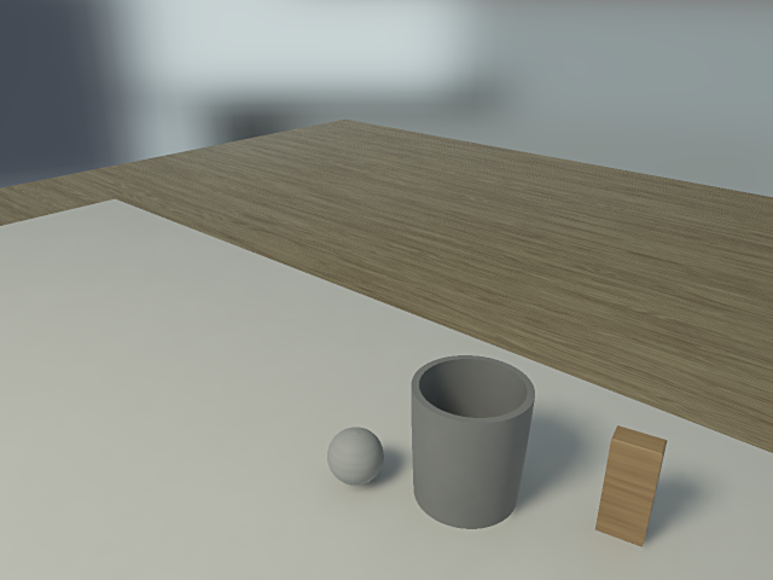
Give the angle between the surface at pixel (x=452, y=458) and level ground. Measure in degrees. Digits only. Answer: 88
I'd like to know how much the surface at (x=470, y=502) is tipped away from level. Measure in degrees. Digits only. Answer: 87
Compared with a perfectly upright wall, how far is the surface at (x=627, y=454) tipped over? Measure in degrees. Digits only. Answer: 0
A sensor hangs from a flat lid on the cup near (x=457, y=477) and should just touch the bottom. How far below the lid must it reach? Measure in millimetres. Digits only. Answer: 80
